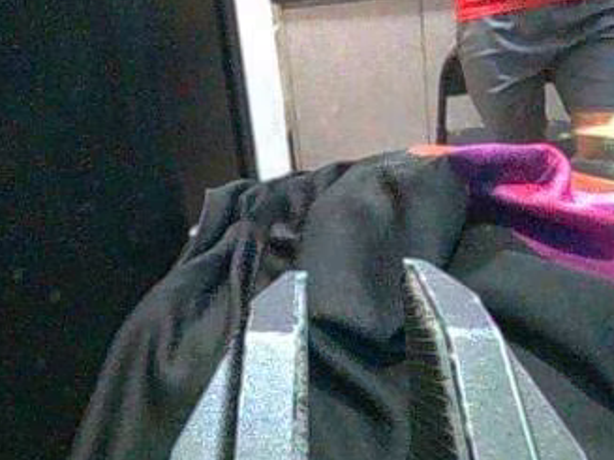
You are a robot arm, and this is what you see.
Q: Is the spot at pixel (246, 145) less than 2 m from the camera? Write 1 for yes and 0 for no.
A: 1
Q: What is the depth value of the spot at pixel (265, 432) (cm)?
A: Estimated at 7.8 cm.
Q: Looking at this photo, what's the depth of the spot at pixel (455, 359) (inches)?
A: Maybe 3.4 in.
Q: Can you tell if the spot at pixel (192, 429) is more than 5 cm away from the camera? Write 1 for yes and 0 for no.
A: 1
